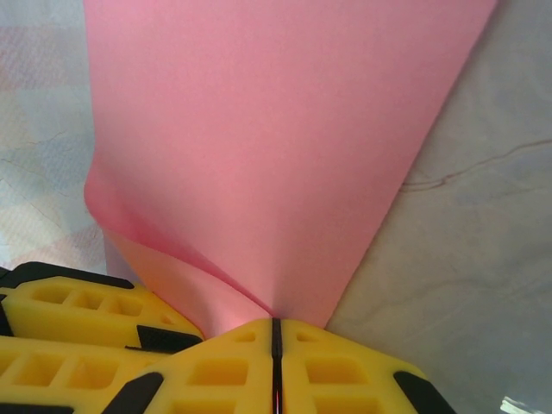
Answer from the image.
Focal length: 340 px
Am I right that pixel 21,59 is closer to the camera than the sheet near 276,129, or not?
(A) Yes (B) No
B
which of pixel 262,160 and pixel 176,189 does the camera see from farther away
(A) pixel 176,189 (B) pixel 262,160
A
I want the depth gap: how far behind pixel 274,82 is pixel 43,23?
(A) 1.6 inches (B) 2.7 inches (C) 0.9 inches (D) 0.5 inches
A
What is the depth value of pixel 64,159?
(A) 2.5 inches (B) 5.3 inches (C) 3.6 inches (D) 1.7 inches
B
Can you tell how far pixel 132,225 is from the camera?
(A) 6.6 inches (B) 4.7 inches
B
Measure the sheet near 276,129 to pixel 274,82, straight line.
0.4 inches
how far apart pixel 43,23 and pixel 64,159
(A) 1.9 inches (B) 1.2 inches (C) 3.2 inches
A
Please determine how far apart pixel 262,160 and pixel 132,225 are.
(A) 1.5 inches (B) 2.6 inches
B
